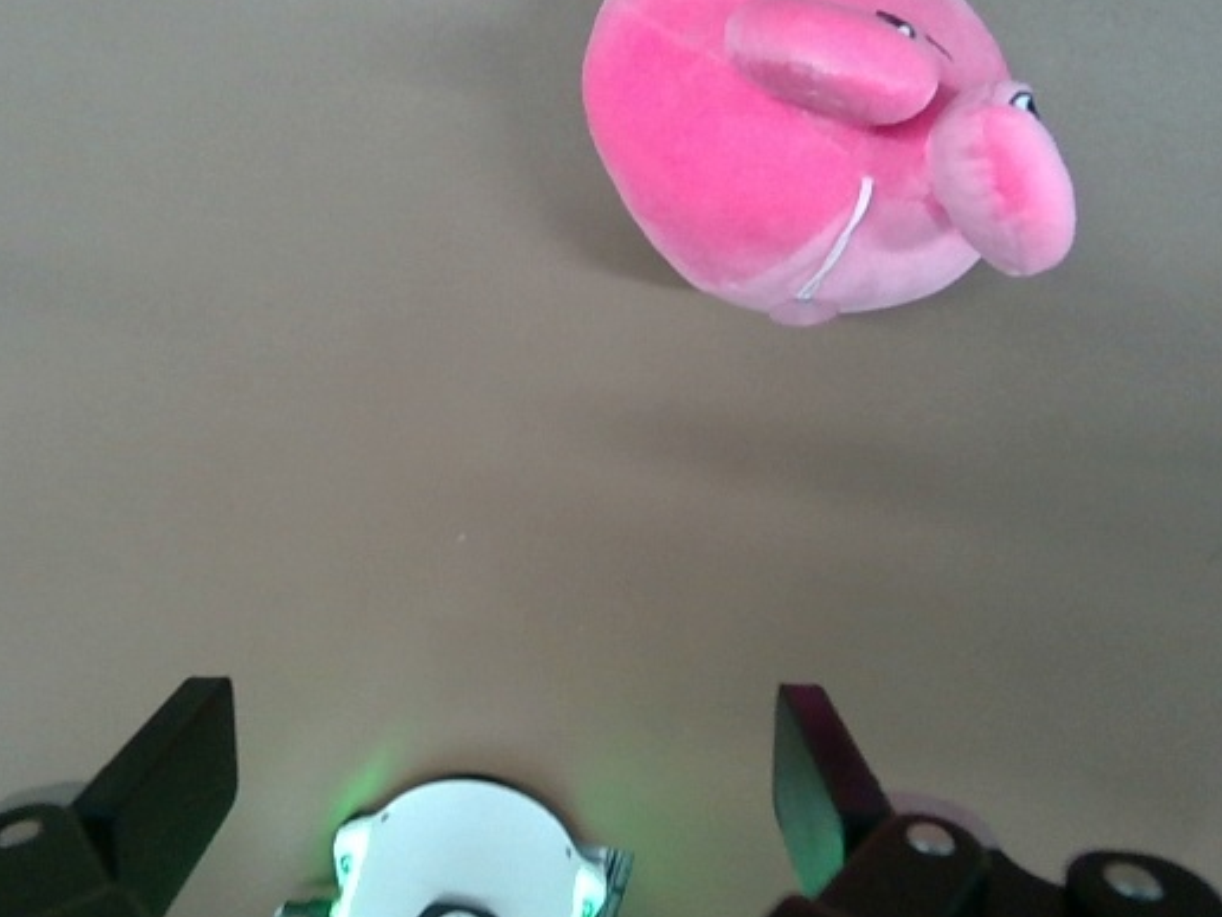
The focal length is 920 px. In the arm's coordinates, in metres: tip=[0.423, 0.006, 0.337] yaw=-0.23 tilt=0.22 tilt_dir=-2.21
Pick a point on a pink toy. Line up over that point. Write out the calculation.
Pink toy: at (818, 133)
Spot straight below the gripper: (598, 330)
Error right in the image ≈ 0.081 m
Error up in the image ≈ 0.101 m
Image right, in the arm's axes = (cos(yaw), sin(yaw)) = (cos(-0.23), sin(-0.23)) = (0.974, -0.228)
Image up, in the arm's axes = (-sin(yaw), cos(yaw)) = (0.228, 0.974)
Move = error right × image right + error up × image up = 0.081 × (0.974, -0.228) + 0.101 × (0.228, 0.974) = (0.102, 0.080) m
New position = tip + move = (0.423, 0.006) + (0.102, 0.080) = (0.525, 0.086) m
Distance to move = √(0.102² + 0.080²) = 0.130 m
Lined up to begin with (within 0.02 m)? 0.130 ≥ 0.02, so no
